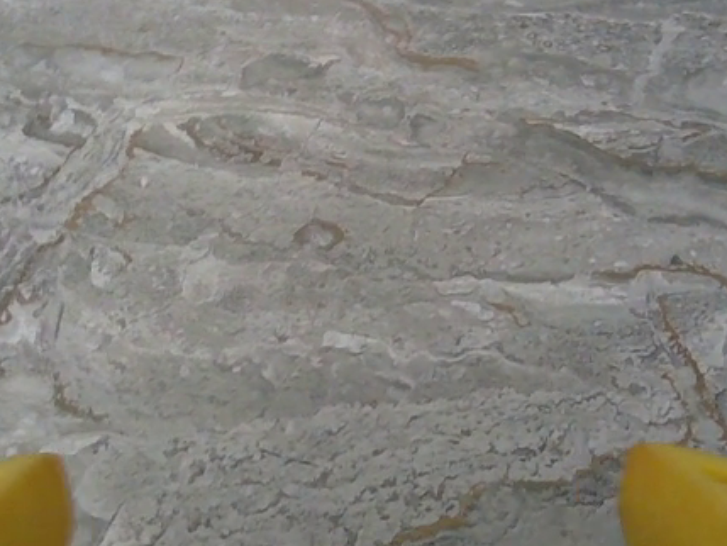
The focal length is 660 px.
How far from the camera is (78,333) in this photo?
17.8cm

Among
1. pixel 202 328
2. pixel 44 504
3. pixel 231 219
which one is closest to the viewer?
pixel 44 504

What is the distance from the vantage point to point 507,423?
0.165m

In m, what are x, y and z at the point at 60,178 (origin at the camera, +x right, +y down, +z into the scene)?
(-0.099, -0.031, 0.210)

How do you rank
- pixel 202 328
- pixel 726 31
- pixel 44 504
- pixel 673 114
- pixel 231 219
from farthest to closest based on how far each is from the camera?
pixel 726 31 → pixel 673 114 → pixel 231 219 → pixel 202 328 → pixel 44 504

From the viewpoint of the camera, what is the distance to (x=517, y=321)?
181mm

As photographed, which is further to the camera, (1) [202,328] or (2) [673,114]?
(2) [673,114]

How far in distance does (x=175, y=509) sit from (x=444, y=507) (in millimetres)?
61

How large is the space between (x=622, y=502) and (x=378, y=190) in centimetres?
12.8

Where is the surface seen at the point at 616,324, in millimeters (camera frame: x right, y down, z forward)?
(67, 14, 180)

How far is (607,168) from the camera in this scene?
0.699 ft

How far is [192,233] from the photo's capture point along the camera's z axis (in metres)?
0.198

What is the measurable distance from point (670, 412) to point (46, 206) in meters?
0.187

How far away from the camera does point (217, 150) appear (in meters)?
0.217

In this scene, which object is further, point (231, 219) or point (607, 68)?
point (607, 68)

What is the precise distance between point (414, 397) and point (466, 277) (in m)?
0.040

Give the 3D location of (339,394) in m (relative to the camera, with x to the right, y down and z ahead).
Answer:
(-0.006, 0.030, 0.169)

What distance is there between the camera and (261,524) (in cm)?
15.1

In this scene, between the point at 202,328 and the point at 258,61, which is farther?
the point at 258,61

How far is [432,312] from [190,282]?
69 mm

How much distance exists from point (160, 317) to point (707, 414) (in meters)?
0.142

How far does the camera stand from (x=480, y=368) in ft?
0.568

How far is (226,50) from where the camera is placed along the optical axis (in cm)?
24.8
